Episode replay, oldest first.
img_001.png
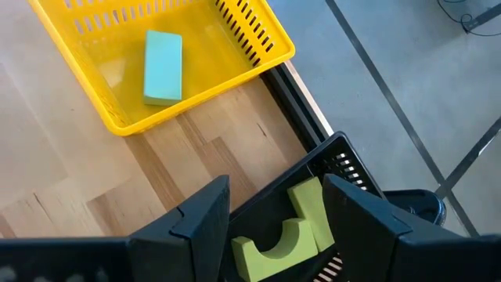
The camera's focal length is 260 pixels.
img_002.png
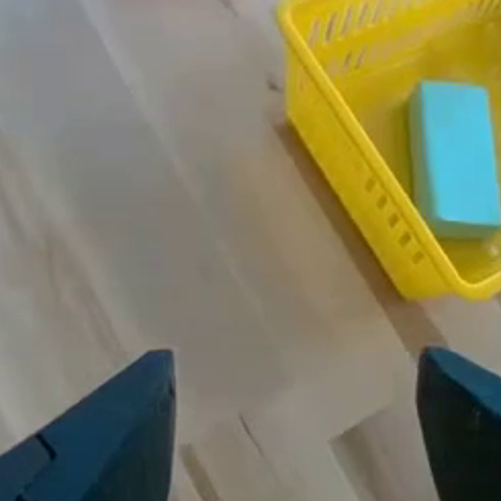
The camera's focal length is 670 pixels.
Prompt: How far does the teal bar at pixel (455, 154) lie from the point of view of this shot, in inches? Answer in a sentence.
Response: The distance from the camera to the teal bar at pixel (455, 154) is 10.0 in.

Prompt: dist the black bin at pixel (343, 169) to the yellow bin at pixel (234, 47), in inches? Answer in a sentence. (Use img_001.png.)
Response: distance from the black bin at pixel (343, 169) to the yellow bin at pixel (234, 47) is roughly 6.2 in

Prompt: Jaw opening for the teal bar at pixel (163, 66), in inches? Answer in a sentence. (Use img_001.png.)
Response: The teal bar at pixel (163, 66) is approximately 1.1 in in width.

